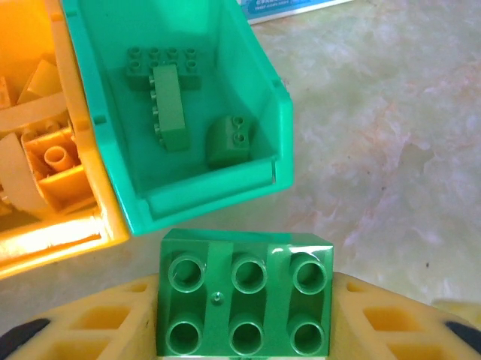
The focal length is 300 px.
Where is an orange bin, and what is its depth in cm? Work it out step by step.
Position in the image: (61, 213)
Endpoints: (64, 18), (64, 258)
Span in the image = 258 - 18 = 240 px
Actual span ~ 15.6 cm
Distance = focal length * actual span / span in the image = 300 * 15.6 / 240 = 19.5 cm
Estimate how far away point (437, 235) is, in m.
0.255
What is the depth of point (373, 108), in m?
0.302
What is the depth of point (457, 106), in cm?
32.0
